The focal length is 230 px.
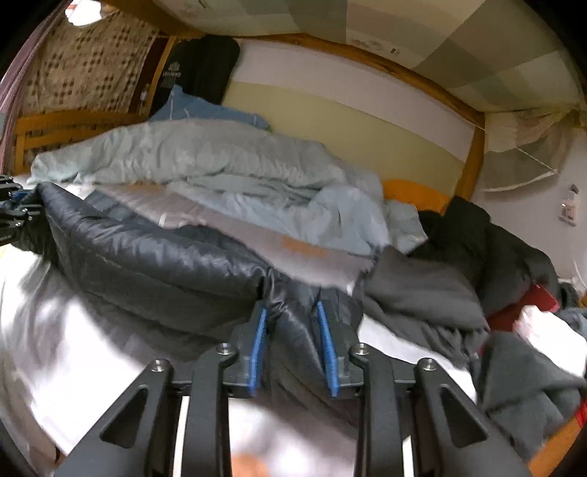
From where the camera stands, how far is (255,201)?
67.4cm

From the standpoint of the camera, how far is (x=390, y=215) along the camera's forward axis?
2.862ft

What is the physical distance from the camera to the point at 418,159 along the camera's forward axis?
3.426ft

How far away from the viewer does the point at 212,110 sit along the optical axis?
100.9 cm

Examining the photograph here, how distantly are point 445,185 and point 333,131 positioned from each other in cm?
72.3

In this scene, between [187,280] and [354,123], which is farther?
[354,123]

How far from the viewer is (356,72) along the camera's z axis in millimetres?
901

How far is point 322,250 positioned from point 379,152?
2.553 ft

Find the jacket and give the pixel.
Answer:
(146, 264)

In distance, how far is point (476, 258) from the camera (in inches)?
19.84

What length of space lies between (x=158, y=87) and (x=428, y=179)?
68.28 inches

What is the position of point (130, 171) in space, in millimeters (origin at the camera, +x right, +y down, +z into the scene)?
(-586, -278, 626)

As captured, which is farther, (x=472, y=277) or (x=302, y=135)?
(x=302, y=135)

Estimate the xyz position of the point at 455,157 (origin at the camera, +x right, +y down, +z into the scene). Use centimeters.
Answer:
(95.1, -53.1, 99.4)

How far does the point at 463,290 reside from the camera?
1.150 feet

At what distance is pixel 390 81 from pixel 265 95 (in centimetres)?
69.5

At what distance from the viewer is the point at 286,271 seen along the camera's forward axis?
18.71 inches

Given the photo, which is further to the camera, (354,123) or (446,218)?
(354,123)
